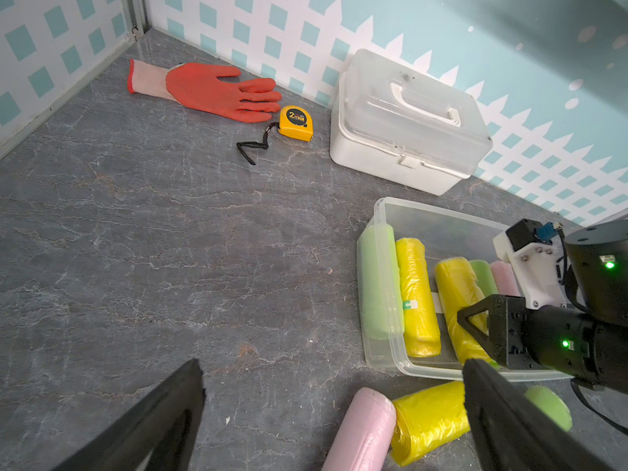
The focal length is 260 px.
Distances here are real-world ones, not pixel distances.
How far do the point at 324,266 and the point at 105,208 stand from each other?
0.880ft

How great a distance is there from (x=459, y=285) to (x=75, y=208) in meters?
0.478

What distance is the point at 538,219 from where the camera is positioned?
0.612 meters

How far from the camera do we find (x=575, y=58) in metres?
0.428

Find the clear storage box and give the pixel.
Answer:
(375, 216)

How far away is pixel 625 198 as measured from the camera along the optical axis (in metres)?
0.615

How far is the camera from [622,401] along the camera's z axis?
16.94 inches

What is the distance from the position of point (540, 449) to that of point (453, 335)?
0.326m

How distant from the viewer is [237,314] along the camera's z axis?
30.7 cm

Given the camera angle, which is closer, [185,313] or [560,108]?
[185,313]

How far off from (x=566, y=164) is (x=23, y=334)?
94.0cm

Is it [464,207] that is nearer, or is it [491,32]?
[491,32]

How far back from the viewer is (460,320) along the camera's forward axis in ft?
1.046

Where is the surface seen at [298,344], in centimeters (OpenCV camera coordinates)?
(-1.7, 11.8, 31.2)

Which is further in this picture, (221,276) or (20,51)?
(20,51)

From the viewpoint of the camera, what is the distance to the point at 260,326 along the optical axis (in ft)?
1.011

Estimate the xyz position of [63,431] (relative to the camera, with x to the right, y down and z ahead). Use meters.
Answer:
(-0.200, 0.147, 0.228)

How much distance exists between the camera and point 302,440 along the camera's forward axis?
272 millimetres
